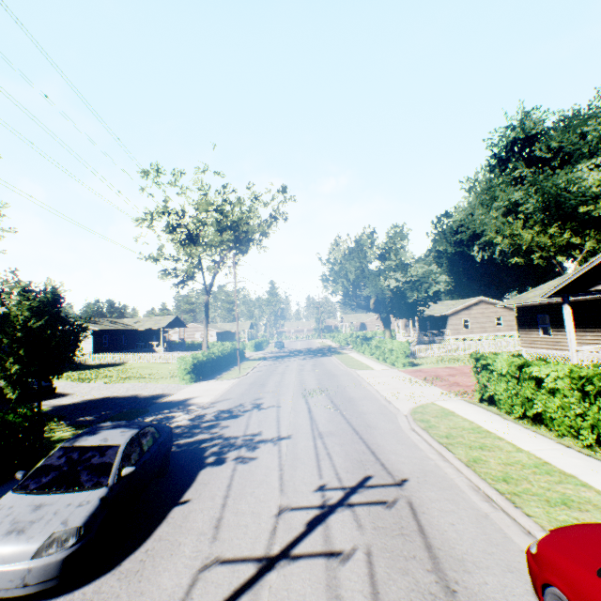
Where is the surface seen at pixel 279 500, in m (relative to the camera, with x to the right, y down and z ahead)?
(-0.47, 4.41, 6.64)

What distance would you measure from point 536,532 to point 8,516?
8.62m

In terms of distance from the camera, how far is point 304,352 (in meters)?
46.8

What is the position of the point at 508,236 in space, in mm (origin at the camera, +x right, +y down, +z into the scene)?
(34674, -10723, 50094)

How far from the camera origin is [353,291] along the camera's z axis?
30.5 m

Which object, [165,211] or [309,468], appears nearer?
[309,468]

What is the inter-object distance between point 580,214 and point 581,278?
40435 millimetres

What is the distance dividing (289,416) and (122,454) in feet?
24.9

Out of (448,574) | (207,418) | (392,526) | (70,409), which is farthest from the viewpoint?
(70,409)

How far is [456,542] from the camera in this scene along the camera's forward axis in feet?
16.5

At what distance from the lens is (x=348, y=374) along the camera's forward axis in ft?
75.6

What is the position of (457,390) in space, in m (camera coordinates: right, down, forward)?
(8.17, 4.66, 15.61)

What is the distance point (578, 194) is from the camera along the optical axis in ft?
132

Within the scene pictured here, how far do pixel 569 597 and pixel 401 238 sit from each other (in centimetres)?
3253

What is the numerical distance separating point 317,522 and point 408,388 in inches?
478

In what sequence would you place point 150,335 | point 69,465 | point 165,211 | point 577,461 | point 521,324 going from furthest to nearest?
point 150,335, point 165,211, point 521,324, point 577,461, point 69,465

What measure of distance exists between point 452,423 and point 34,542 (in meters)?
11.0

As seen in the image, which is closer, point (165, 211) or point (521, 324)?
point (521, 324)

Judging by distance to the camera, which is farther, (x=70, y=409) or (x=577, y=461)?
(x=70, y=409)

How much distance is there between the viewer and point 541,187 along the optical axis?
1620 inches

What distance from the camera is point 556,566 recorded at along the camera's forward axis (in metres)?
3.35

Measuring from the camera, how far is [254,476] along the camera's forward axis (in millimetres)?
7797

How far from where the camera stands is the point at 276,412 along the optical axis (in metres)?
13.6
